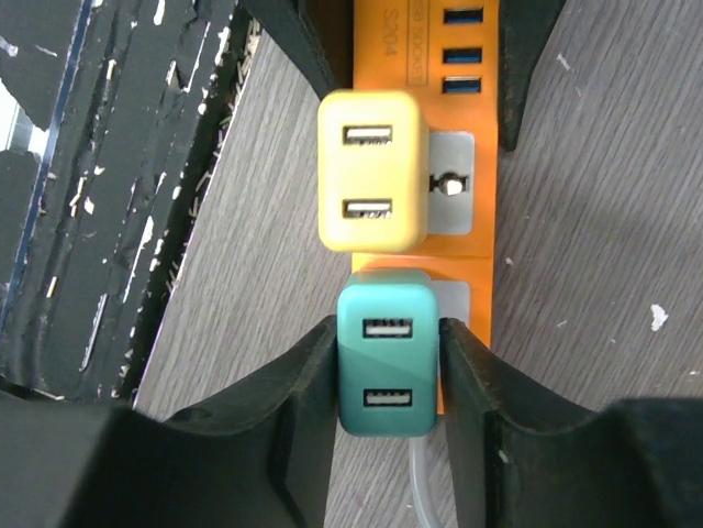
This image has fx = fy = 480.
<question>Which lateral direction in the image, right or left, should the strip be shifted to align with the gripper?</question>
<answer>left</answer>
<question>If the gripper's fingertips can travel only 7 centimeters, is the yellow plug at column 372, row 169 within reach?</question>
<answer>Yes.</answer>
<question>so is the teal plug at column 387, row 356 more than 6 centimeters from the fingertips in a straight line or what?</question>
<answer>No.</answer>
